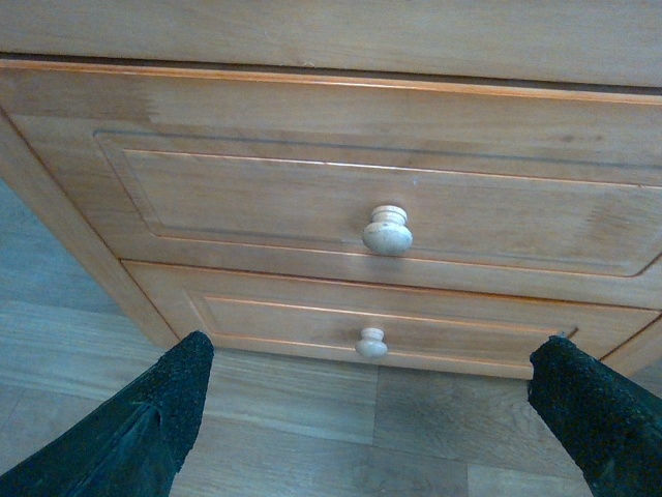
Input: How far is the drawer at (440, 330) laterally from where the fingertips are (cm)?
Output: Right 7.6 centimetres.
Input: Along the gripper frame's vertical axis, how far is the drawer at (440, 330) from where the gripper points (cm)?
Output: Down 14.2 centimetres.
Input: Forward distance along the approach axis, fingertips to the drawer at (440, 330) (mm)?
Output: About 171 millimetres.
